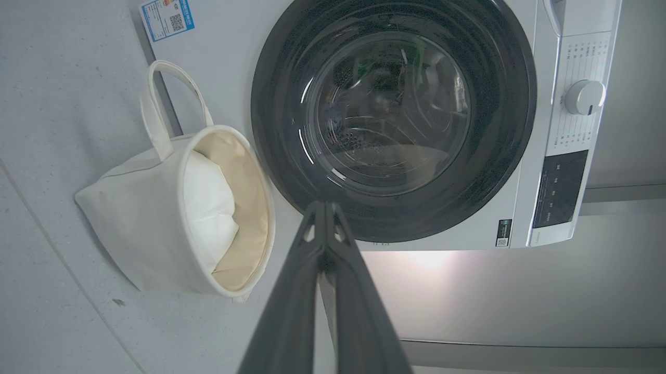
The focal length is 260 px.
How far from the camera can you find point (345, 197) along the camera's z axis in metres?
0.525

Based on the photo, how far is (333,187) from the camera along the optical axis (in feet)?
1.715

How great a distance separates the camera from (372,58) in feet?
1.433
